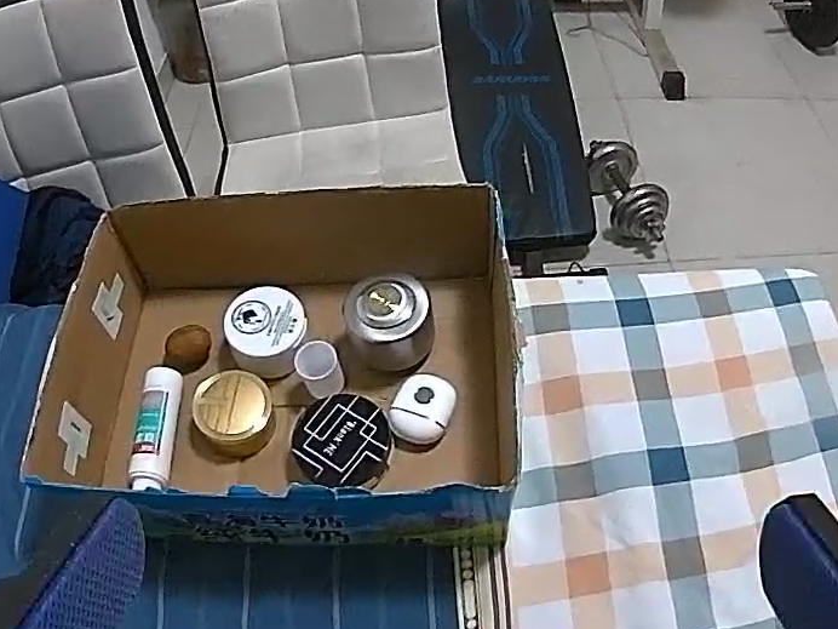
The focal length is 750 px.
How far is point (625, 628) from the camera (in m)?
0.449
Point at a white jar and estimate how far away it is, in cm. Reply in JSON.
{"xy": [263, 324], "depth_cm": 56.8}
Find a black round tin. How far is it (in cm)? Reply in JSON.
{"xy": [342, 435], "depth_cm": 51.6}
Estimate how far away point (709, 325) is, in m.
0.594
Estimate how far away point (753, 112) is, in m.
1.849
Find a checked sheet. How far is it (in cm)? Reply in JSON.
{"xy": [695, 433], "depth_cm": 53.2}
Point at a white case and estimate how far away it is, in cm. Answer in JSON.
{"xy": [424, 409], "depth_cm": 53.2}
